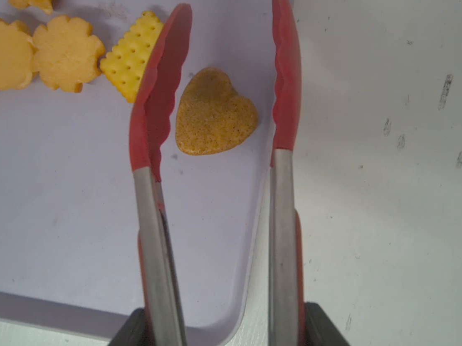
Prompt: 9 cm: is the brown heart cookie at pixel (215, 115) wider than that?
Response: No.

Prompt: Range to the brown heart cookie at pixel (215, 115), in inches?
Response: 6.7 in.

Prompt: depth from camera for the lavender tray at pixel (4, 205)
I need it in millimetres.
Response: 189 mm.

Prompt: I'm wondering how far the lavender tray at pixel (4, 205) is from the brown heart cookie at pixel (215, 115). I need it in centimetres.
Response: 15.3 cm.

